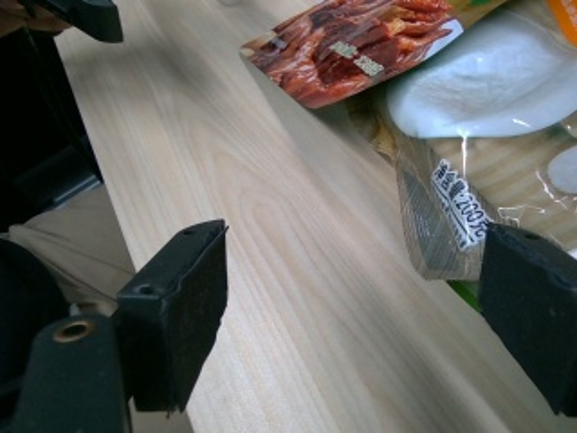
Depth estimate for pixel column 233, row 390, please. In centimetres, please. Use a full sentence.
Pixel column 233, row 390 lies at roughly 15.8 centimetres from the camera.
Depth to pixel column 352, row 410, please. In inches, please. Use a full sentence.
From the lens, pixel column 352, row 410 is about 5.5 inches away.
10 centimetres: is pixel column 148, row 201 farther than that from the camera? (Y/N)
Y.
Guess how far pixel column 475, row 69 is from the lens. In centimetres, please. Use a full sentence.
The estimated depth of pixel column 475, row 69 from the camera is 15.8 centimetres.
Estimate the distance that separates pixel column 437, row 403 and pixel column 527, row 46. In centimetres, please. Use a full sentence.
The real-world distance between pixel column 437, row 403 and pixel column 527, row 46 is approximately 14.8 centimetres.
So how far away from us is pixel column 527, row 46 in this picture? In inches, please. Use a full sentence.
Seen from the camera, pixel column 527, row 46 lies at a depth of 6.2 inches.
